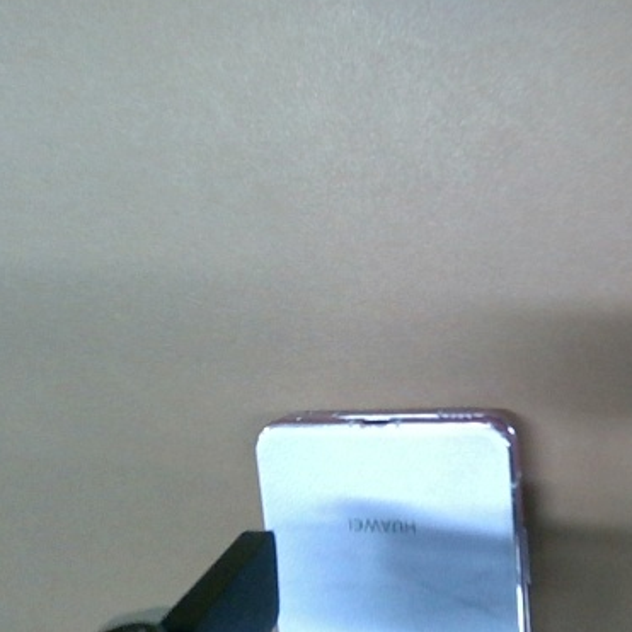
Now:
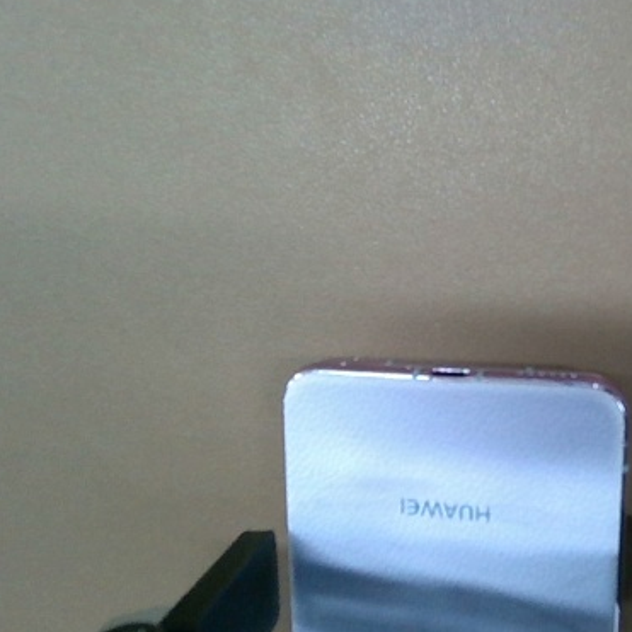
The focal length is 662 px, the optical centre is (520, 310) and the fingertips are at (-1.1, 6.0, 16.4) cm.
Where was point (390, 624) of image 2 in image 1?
[350, 616]
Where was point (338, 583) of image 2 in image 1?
[308, 587]
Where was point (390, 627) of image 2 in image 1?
[351, 618]
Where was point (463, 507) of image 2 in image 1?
[395, 522]
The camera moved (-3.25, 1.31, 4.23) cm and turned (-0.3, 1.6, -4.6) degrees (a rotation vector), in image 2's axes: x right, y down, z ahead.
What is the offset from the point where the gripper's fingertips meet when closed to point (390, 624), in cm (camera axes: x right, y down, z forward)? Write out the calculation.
In image 1: (350, 616)
Lens distortion: small
Without the rotation = (350, 616) rotated by (0.3, -1.6, 4.6) degrees = (307, 599)
Disparity in x = 307 - 390 = -83 px
Pixels from centre = 307 - 520 = -213 px
Depth = (focal length * move right - pixels from centre * move ahead) / disparity = (662 * (-3.25) - (-213) * 4.23) / (-83) = (-2151.5 - (-900.99)) / (-83) = -1250.51 / (-83) = 15.1 cm
Right of the camera = (x - centre x) * depth / focal length = (390 - 520) * 15.1 / 662 = -3.0 cm
Down from the camera = (y - centre y) * depth / focal length = (624 - 310) * 15.1 / 662 = 7.2 cm
Offset = (right, down, depth) - fingertips = (-3.0, 7.2, 15.1) - (-1.1, 6.0, 16.4) = (-1.9, 1.2, -1.3) cm
Would closing now pinch that exact spot? maybe
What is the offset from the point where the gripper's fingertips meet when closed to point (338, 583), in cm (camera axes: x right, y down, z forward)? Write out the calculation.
In image 1: (308, 587)
Lens distortion: small
Without the rotation = (308, 587) rotated by (0.3, -1.6, 4.6) degrees = (266, 567)
Disparity in x = 266 - 338 = -72 px
Pixels from centre = 266 - 520 = -254 px
Depth = (focal length * move right - pixels from centre * move ahead) / disparity = (662 * (-3.25) - (-254) * 4.23) / (-72) = (-2151.5 - (-1074.42)) / (-72) = -1077.08 / (-72) = 15.0 cm
Right of the camera = (x - centre x) * depth / focal length = (338 - 520) * 15.0 / 662 = -4.1 cm
Down from the camera = (y - centre y) * depth / focal length = (583 - 310) * 15.0 / 662 = 6.2 cm
Offset = (right, down, depth) - fingertips = (-4.1, 6.2, 15.0) - (-1.1, 6.0, 16.4) = (-3.0, 0.2, -1.4) cm
Would closing now pinch that exact spot? maybe
